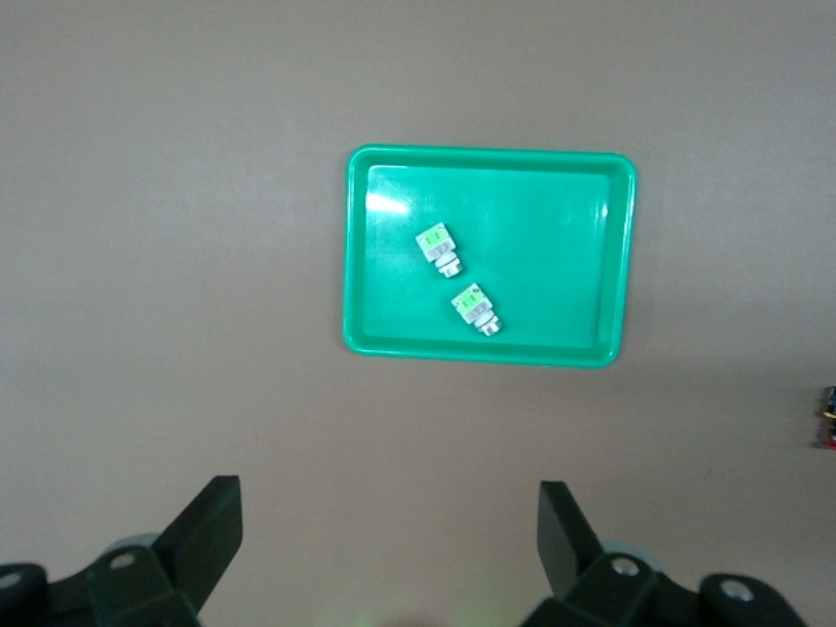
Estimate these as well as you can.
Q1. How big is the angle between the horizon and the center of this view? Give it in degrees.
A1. 81

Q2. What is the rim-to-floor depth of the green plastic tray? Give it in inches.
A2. 0.9

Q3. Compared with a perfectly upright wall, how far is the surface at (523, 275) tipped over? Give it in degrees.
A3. 90

